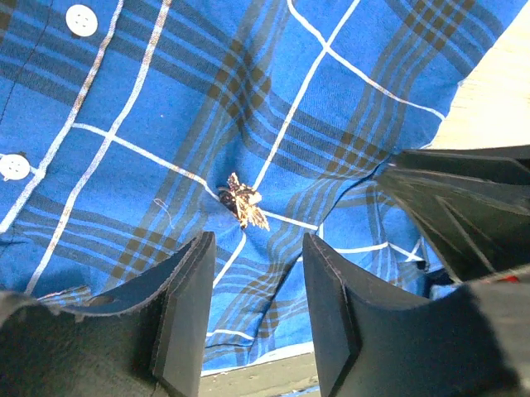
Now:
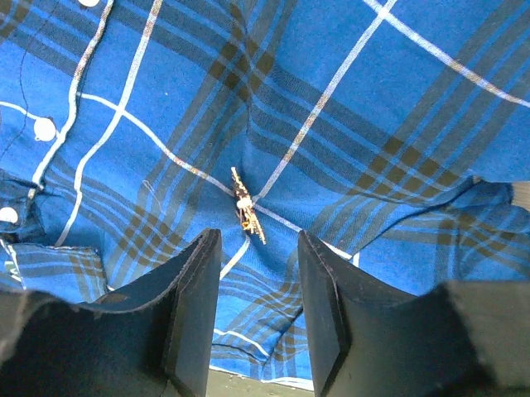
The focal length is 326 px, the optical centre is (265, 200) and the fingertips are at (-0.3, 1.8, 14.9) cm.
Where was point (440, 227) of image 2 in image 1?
[366, 191]
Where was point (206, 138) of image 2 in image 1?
[209, 151]
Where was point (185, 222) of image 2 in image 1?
[196, 230]
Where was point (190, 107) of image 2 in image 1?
[193, 125]
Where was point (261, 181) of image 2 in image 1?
[252, 181]
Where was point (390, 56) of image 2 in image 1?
[333, 77]
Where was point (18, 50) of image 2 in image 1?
[4, 81]
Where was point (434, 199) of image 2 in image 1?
[371, 171]
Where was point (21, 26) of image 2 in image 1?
[3, 56]
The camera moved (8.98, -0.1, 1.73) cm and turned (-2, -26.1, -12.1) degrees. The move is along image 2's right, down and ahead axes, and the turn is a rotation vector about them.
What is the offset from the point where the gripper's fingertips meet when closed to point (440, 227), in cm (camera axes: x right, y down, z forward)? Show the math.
In image 1: (366, 191)
Lens distortion: small
With the camera's turn undone = (366, 191) rotated by (2, 26.1, 12.1) degrees = (572, 222)
Shift in x = 572 - 440 = 132 px
Pixels from centre = 572 - 265 = 307 px
Depth = (focal length * move right - pixels from centre * move ahead) / shift = (326 * 8.98 - 307 * 1.73) / 132 = (2927.48 - 531.11) / 132 = 2396.37 / 132 = 18.2 cm
Right of the camera = (x - centre x) * depth / focal length = (440 - 265) * 18.2 / 326 = 9.8 cm
Down from the camera = (y - centre y) * depth / focal length = (227 - 200) * 18.2 / 326 = 1.5 cm
From the fingertips = (right, down, depth) - fingertips = (9.8, 1.5, 18.2) - (-0.3, 1.8, 14.9) = (10.1, -0.3, 3.3) cm
Between the fingers? no
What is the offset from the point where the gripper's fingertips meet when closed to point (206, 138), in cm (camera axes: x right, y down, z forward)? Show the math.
In image 1: (209, 151)
Lens distortion: small
With the camera's turn undone = (209, 151) rotated by (2, 26.1, 12.1) degrees = (373, 142)
Shift in x = 373 - 206 = 167 px
Pixels from centre = 373 - 265 = 108 px
Depth = (focal length * move right - pixels from centre * move ahead) / shift = (326 * 8.98 - 108 * 1.73) / 167 = (2927.48 - 186.84) / 167 = 2740.64 / 167 = 16.4 cm
Right of the camera = (x - centre x) * depth / focal length = (206 - 265) * 16.4 / 326 = -3.0 cm
Down from the camera = (y - centre y) * depth / focal length = (138 - 200) * 16.4 / 326 = -3.1 cm
From the fingertips = (right, down, depth) - fingertips = (-3.0, -3.1, 16.4) - (-0.3, 1.8, 14.9) = (-2.7, -4.9, 1.5) cm
Between the fingers? no
